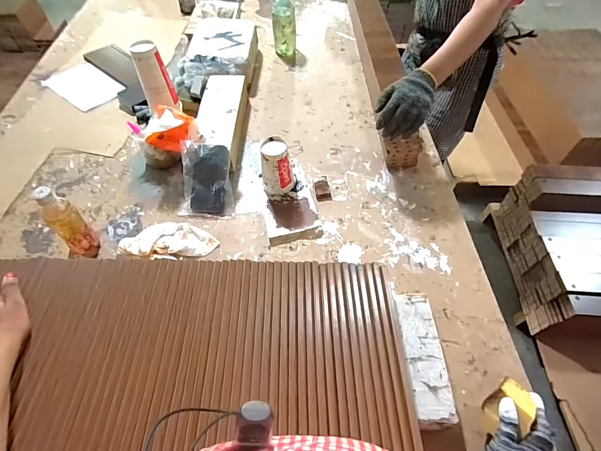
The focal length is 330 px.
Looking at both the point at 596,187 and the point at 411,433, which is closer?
the point at 411,433

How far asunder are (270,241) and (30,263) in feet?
1.47

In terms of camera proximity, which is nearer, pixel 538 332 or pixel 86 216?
pixel 86 216

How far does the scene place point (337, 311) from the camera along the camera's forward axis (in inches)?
21.35

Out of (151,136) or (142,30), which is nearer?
(151,136)

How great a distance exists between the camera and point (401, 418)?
0.45 m

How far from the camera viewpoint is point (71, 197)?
84.2cm

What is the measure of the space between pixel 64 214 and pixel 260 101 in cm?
67.8

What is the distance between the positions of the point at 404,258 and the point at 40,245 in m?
0.84

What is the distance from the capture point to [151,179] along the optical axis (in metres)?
0.91

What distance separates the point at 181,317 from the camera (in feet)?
1.76

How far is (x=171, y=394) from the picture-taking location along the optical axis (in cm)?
47.0

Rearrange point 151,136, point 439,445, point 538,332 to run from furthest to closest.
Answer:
point 538,332 → point 151,136 → point 439,445

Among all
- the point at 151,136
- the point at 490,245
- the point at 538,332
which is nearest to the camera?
the point at 151,136

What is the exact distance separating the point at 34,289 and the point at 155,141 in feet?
1.47

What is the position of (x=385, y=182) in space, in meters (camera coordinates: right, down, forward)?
(0.220, -0.112, 0.870)

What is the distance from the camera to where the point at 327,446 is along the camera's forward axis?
0.818 feet

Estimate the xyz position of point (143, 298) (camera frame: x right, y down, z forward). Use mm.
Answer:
(-262, 121, 558)

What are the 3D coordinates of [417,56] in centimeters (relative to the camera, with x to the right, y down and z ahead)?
(42.8, -61.7, 122.4)

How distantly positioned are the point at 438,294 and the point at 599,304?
1.10 meters

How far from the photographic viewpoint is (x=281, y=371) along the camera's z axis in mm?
489

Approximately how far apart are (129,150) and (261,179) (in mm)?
407

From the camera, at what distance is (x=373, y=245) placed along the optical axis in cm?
75.3
